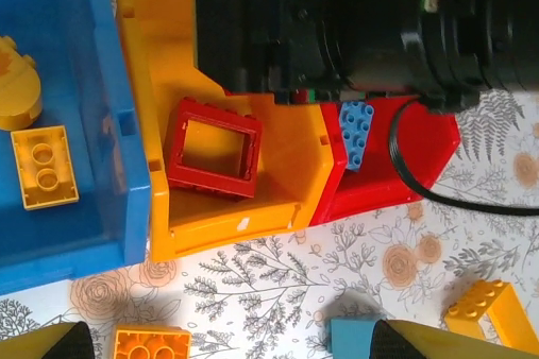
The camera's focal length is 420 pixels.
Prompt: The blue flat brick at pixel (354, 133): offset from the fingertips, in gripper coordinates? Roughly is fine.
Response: It's 11 cm right, 4 cm down and 27 cm forward.

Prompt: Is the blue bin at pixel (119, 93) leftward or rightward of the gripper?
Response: Left, as far as I can tell.

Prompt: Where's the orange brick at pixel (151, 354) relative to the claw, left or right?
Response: I'm going with left.

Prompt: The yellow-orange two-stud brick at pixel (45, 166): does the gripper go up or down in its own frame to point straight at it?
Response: The gripper should go down.

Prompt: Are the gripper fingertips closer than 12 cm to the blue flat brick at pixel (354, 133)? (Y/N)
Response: N

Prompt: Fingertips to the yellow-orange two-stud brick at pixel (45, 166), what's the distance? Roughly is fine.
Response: It's 21 cm.

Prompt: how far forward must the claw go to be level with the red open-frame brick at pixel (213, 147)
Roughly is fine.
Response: Around 23 cm forward.

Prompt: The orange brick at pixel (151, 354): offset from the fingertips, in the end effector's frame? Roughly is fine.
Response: In the gripper frame, the offset from the fingertips to the orange brick at pixel (151, 354) is 5 cm left, 13 cm down and 12 cm forward.

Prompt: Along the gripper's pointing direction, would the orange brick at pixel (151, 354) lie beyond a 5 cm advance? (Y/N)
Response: Y

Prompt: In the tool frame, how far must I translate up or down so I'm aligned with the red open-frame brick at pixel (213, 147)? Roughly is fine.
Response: Go 4 cm down.

